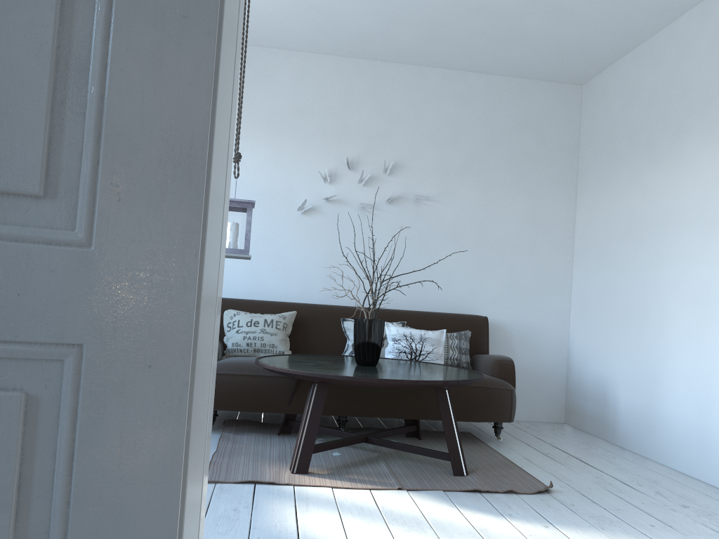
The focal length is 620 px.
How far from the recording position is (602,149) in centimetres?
480

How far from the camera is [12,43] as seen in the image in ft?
2.34

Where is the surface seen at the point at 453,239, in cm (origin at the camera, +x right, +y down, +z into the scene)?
(76, -33, 501)

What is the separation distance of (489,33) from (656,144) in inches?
53.9

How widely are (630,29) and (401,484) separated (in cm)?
333

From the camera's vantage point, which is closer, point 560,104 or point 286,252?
point 286,252

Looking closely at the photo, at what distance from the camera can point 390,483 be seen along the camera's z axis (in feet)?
9.78

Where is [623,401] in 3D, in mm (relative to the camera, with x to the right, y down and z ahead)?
(1811, 828, 4265)

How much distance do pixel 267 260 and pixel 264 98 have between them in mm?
1265

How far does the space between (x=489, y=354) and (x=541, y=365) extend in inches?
23.8

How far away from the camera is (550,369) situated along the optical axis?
200 inches

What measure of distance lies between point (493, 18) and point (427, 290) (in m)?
2.04

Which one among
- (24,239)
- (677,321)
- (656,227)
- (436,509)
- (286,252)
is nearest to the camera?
(24,239)

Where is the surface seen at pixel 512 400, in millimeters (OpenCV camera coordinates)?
(1004, 782, 4076)

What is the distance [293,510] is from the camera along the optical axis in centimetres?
251

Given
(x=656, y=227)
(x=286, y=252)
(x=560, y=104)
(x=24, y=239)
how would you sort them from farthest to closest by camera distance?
(x=560, y=104)
(x=286, y=252)
(x=656, y=227)
(x=24, y=239)

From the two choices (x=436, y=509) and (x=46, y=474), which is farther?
(x=436, y=509)

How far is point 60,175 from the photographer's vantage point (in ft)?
2.40

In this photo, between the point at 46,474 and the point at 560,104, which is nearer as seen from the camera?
the point at 46,474

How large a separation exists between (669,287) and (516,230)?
1459mm

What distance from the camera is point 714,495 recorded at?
3.16 m

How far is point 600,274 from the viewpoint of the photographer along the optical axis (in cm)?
469

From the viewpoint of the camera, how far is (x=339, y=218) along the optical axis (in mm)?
4899
